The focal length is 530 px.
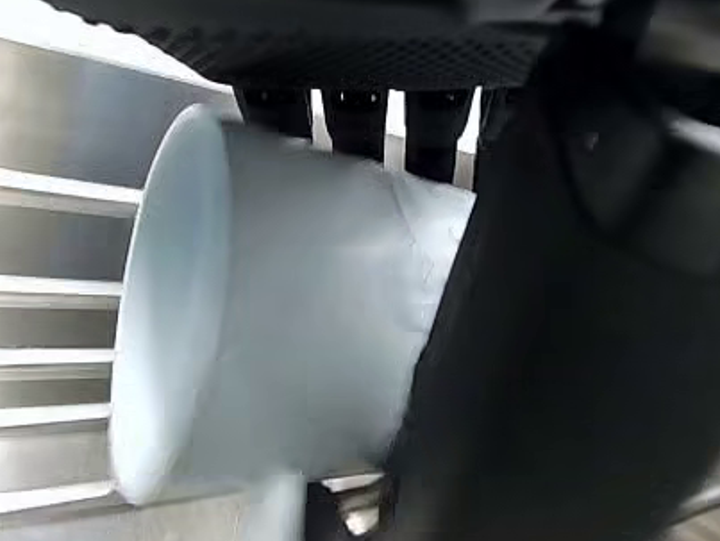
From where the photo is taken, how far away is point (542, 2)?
0.047 metres

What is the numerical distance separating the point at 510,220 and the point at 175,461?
0.059 meters

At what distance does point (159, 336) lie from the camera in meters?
0.095

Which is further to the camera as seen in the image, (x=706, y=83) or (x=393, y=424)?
(x=393, y=424)

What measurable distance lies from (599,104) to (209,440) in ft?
0.218

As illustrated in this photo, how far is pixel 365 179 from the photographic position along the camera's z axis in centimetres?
9.1

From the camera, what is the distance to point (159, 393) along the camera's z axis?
3.39 inches

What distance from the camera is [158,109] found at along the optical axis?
9.81 inches

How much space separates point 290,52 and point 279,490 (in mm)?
62

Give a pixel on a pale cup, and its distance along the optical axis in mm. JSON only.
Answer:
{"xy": [277, 306], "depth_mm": 78}

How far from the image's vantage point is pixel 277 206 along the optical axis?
83 millimetres

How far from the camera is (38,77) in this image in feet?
0.744

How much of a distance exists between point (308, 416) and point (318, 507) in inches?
0.61

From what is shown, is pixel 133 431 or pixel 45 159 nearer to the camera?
pixel 133 431

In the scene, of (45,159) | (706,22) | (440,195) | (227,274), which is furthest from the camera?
(45,159)

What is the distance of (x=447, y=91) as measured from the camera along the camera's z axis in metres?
0.099

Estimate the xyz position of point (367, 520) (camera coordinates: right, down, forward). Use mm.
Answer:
(1, 39, 86)

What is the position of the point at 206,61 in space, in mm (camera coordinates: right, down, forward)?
(-22, -30, 76)
